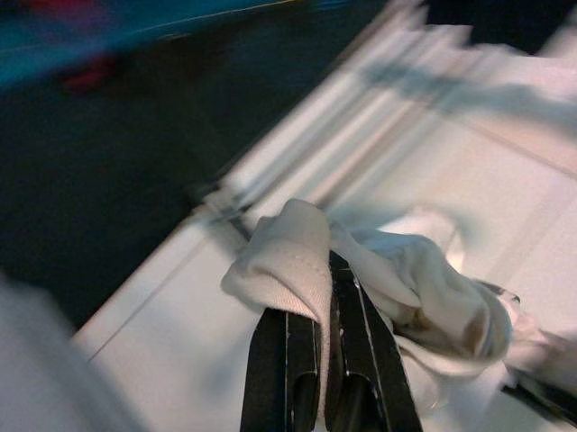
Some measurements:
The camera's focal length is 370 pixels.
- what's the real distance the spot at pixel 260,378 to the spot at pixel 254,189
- The distance is about 858mm.
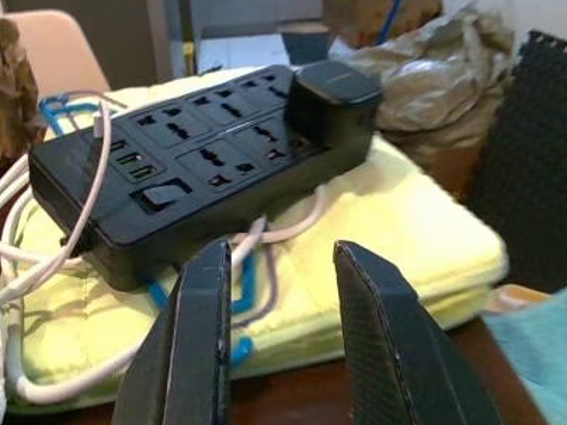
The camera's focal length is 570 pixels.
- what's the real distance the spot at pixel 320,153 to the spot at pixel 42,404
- The distance is about 188mm.
